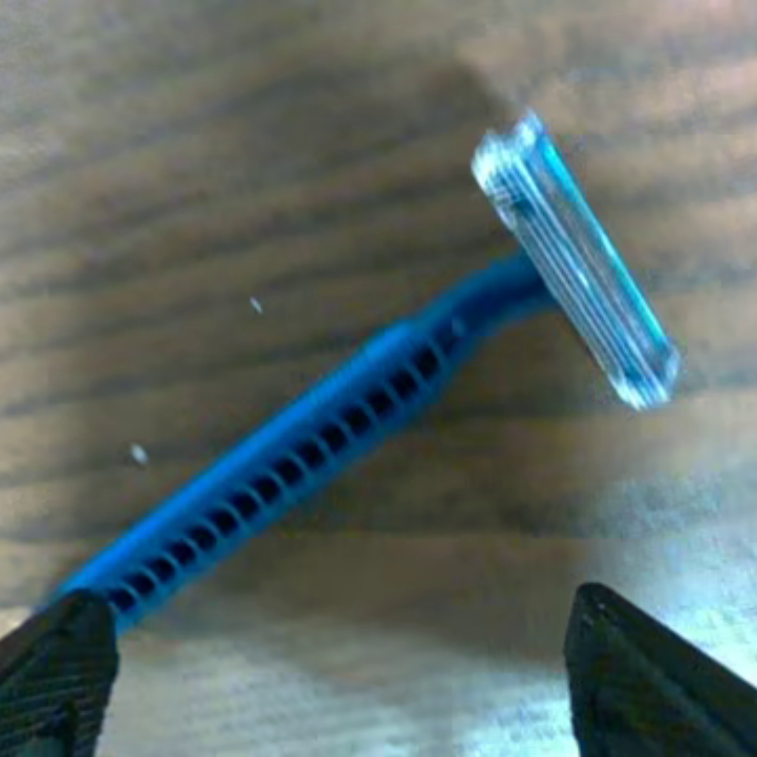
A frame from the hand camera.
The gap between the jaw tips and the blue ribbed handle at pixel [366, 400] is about 34 millimeters.
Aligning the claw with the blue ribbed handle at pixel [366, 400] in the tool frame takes 8 millimeters to the right and 22 millimeters up.
